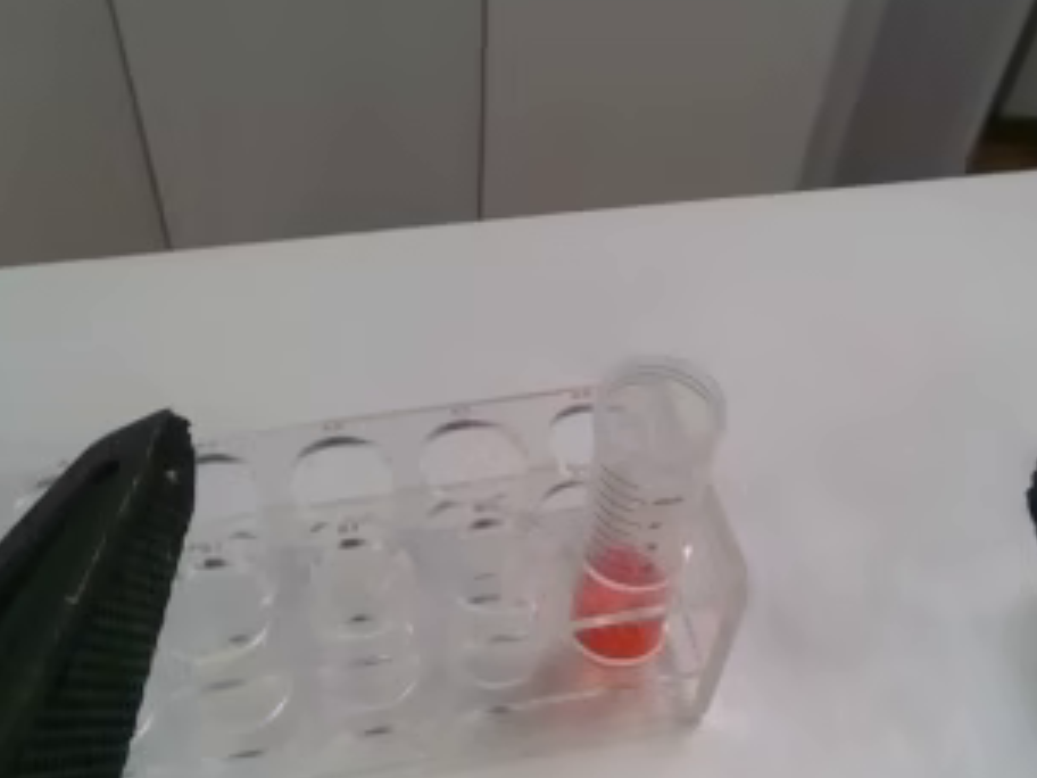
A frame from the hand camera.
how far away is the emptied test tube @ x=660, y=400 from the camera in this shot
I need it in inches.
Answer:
About 10.0 inches
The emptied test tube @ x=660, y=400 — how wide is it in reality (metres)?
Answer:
About 0.025 metres
